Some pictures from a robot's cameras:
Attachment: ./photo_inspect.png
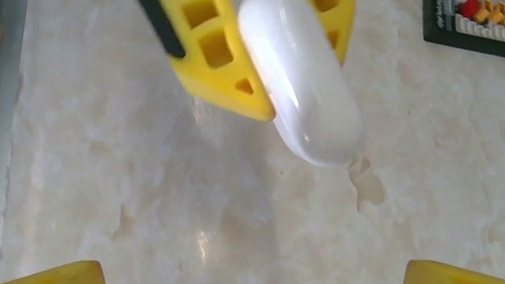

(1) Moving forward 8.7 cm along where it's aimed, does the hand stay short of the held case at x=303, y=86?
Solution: No
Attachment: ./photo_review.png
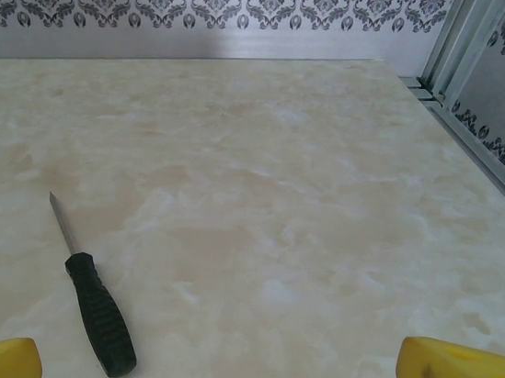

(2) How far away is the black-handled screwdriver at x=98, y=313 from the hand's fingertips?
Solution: Approximately 10.2 cm
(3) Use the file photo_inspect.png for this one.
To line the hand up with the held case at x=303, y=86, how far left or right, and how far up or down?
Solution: Right by 1.4 cm, up by 3.5 cm
